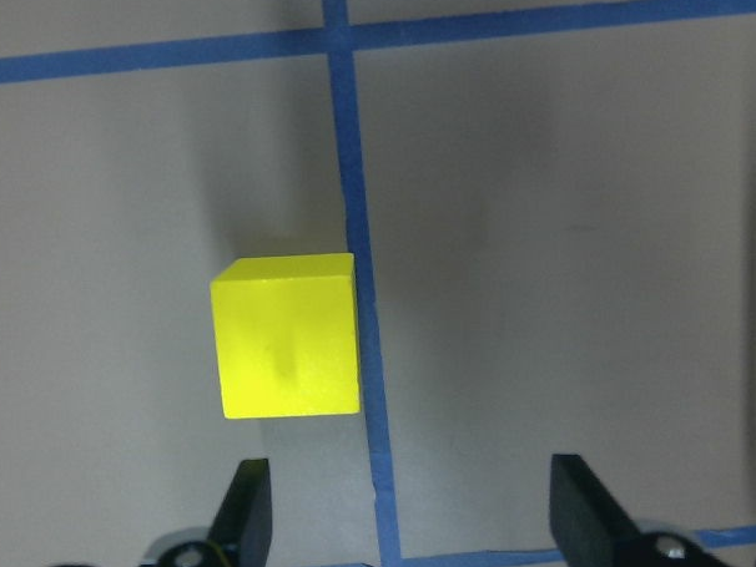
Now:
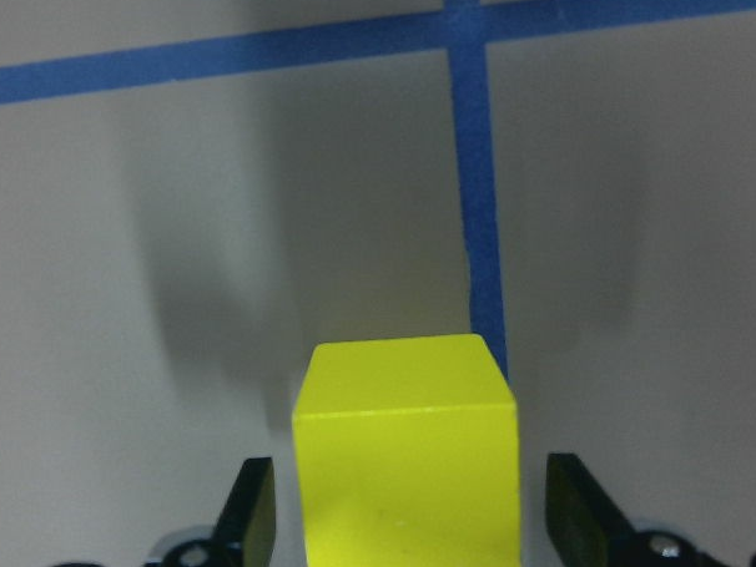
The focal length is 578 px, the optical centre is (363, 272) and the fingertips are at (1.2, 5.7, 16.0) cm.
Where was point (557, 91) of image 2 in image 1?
[401, 84]
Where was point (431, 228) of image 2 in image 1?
[318, 178]
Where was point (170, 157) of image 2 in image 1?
[136, 122]
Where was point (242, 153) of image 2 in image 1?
[187, 121]
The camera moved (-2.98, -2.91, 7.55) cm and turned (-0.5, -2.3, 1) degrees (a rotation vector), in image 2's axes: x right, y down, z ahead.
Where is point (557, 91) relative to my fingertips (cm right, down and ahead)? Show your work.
Same point in image 1: (401, 84)
Lens distortion: small
With the camera's turn undone = (401, 84) rotated by (0.5, 2.3, -1) degrees = (421, 77)
Shift in x = 421 − 557 = -136 px
Pixels from centre = 421 − 363 = 58 px
Depth = (focal length × move right − pixels from centre × move ahead) / shift = (578 × (-2.98) − 58 × 7.55) / (-136) = (-1722.44 − 437.9) / (-136) = -2160.34 / (-136) = 15.9 cm
Right of the camera = (x − centre x) × depth / focal length = (557 − 363) × 15.9 / 578 = 5.3 cm
Down from the camera = (y − centre y) × depth / focal length = (91 − 272) × 15.9 / 578 = -5.0 cm
From the fingertips = (right, down, depth) − fingertips = (5.3, -5.0, 15.9) − (1.2, 5.7, 16.0) = (4.1, -10.7, -0.1) cm
Between the fingers? no
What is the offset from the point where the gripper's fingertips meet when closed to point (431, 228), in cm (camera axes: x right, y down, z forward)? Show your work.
Same point in image 1: (318, 178)
Lens distortion: small
With the camera's turn undone = (318, 178) rotated by (0.5, 2.3, -1) degrees = (340, 174)
Shift in x = 340 − 431 = -91 px
Pixels from centre = 340 − 363 = -23 px
Depth = (focal length × move right − pixels from centre × move ahead) / shift = (578 × (-2.98) − (-23) × 7.55) / (-91) = (-1722.44 − (-173.65)) / (-91) = -1548.79 / (-91) = 17.0 cm
Right of the camera = (x − centre x) × depth / focal length = (431 − 363) × 17.0 / 578 = 2.0 cm
Down from the camera = (y − centre y) × depth / focal length = (228 − 272) × 17.0 / 578 = -1.3 cm
From the fingertips = (right, down, depth) − fingertips = (2.0, -1.3, 17.0) − (1.2, 5.7, 16.0) = (0.8, -7.0, 1.0) cm
Between the fingers? no
